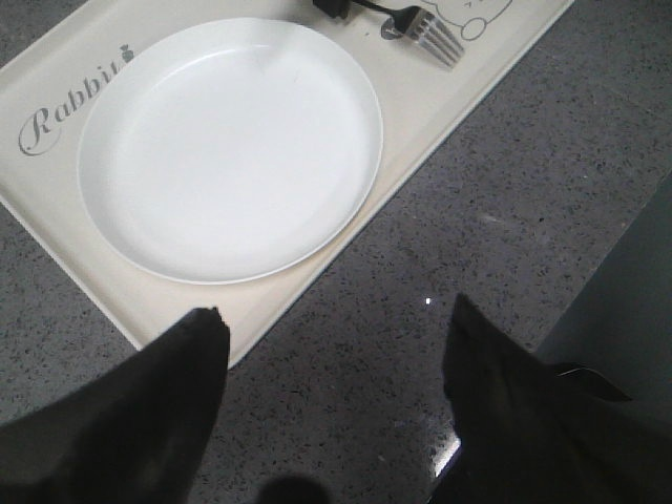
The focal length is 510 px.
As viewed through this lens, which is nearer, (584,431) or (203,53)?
(584,431)

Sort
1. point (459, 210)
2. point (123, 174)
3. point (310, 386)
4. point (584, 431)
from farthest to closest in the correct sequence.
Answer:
point (123, 174) → point (459, 210) → point (310, 386) → point (584, 431)

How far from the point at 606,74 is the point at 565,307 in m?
0.158

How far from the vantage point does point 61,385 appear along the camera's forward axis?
0.280m

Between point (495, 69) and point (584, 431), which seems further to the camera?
point (495, 69)

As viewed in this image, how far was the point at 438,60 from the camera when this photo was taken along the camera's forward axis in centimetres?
34.3

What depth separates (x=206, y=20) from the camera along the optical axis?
37.5 centimetres

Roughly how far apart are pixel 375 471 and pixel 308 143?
0.189m

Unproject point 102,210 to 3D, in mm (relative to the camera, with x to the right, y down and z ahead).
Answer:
(-137, -11, 303)

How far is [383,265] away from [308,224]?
0.163 feet

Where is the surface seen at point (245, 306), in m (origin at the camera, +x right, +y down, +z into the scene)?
(-0.051, 0.043, 0.285)

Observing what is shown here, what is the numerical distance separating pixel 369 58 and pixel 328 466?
0.824 ft

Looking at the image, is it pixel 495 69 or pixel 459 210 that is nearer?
pixel 459 210

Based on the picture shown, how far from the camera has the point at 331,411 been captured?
0.860ft

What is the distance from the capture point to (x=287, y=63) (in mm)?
346

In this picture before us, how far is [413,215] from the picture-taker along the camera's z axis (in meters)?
0.301

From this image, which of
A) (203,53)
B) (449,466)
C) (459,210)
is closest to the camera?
(449,466)

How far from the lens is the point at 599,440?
0.069 metres

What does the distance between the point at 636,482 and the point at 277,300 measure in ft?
0.764

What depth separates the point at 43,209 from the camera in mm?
321

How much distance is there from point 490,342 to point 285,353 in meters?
0.192

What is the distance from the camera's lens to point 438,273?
28.6cm

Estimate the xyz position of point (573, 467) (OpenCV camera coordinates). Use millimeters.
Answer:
(33, 33, 71)
